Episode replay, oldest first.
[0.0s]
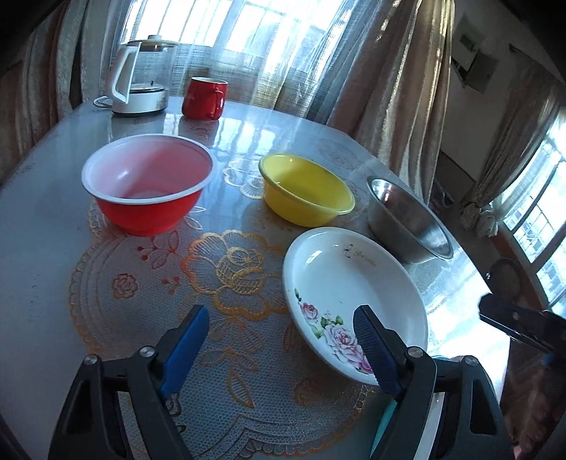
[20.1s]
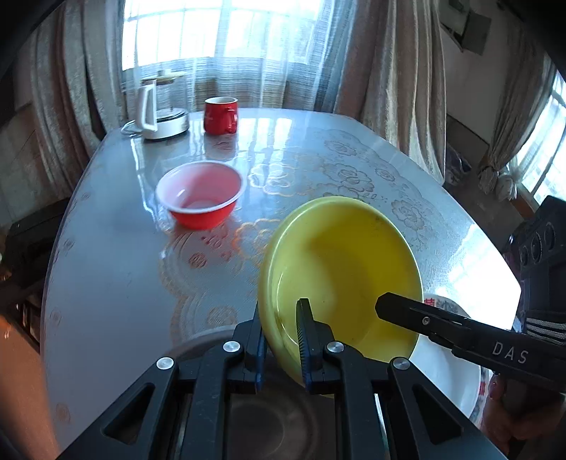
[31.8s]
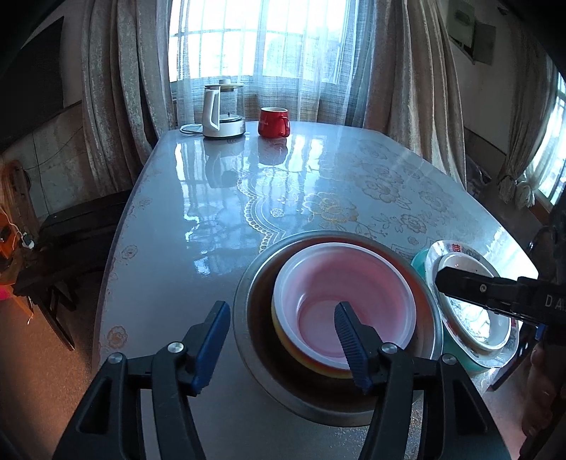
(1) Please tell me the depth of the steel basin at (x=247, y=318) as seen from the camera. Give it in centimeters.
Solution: 14.2 centimetres
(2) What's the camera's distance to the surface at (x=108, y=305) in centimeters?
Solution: 18.2 centimetres
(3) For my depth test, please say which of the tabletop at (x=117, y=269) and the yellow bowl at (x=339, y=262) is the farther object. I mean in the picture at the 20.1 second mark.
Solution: the tabletop
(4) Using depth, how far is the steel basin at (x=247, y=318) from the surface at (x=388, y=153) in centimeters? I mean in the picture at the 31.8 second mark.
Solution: 73.7 centimetres
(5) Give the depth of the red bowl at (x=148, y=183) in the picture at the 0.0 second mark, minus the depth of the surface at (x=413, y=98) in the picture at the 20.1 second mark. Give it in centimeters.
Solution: -55.6 centimetres
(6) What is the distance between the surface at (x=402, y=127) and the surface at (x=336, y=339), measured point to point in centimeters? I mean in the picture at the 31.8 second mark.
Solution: 119.0 centimetres
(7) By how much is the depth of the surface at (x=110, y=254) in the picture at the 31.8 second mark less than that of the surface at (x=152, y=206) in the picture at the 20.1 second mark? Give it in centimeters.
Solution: 5.5 centimetres
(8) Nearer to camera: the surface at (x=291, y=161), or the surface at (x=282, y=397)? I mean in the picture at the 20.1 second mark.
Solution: the surface at (x=282, y=397)
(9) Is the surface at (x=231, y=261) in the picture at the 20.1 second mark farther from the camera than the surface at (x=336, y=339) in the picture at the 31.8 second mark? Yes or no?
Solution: yes
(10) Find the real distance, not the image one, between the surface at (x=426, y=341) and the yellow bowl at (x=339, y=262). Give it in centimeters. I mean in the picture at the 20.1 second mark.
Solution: 17.8 centimetres
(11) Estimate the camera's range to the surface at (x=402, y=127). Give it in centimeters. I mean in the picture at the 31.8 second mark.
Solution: 91.0 centimetres
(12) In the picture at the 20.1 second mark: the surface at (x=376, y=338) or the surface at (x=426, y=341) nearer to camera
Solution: the surface at (x=376, y=338)
